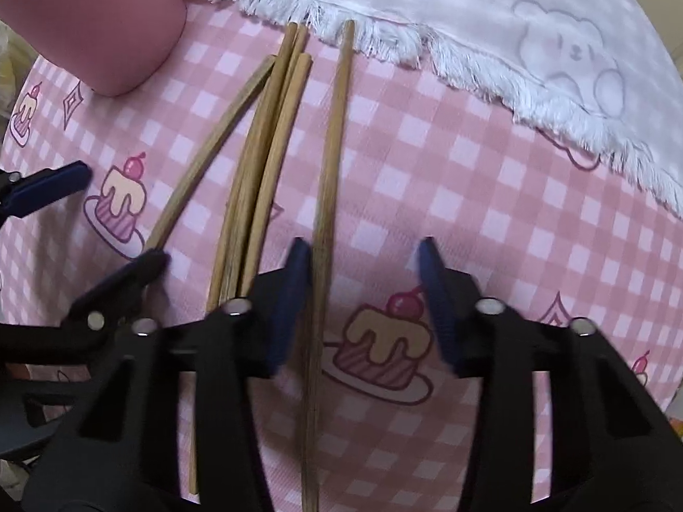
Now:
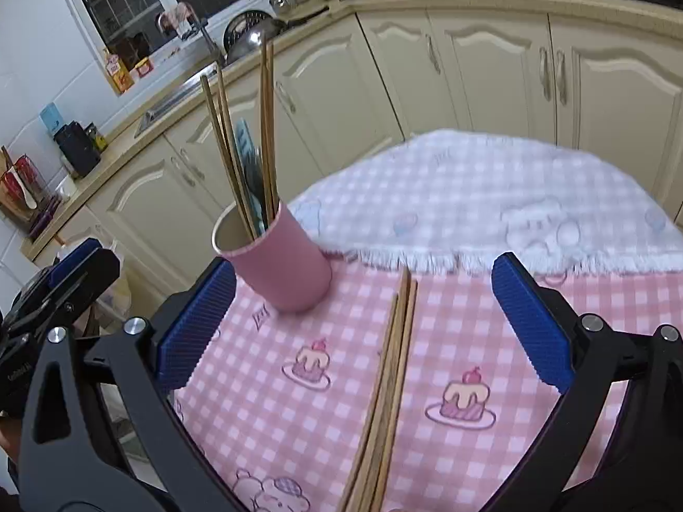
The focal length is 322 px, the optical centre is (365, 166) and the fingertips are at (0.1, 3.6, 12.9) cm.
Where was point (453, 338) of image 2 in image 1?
[384, 210]
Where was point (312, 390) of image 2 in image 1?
[119, 255]
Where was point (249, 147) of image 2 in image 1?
out of view
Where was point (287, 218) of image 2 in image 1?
out of view
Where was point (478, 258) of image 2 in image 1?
[466, 57]
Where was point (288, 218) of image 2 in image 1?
out of view
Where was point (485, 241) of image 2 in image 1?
[483, 34]
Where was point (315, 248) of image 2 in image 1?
out of view
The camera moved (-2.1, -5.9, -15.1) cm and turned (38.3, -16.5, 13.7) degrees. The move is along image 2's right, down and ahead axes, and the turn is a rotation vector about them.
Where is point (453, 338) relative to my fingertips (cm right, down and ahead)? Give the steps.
In image 1: (384, 210)
Lens distortion: too large to triangulate
Depth by eye: about 23.4 cm
Right of the camera: about 7.4 cm
Down from the camera: about 14.4 cm
From the fingertips = (right, down, depth) - fingertips = (7.4, 14.4, 23.4) - (0.1, 3.6, 12.9) = (7.3, 10.8, 10.5) cm
Between the fingers? no
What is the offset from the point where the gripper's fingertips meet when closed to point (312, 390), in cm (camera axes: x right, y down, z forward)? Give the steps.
In image 1: (119, 255)
Lens distortion: too large to triangulate
Depth by eye: about 23.5 cm
Right of the camera: about -4.7 cm
Down from the camera: about 20.1 cm
From the fingertips = (right, down, depth) - fingertips = (-4.7, 20.1, 23.5) - (0.1, 3.6, 12.9) = (-4.8, 16.5, 10.6) cm
Between the fingers? no
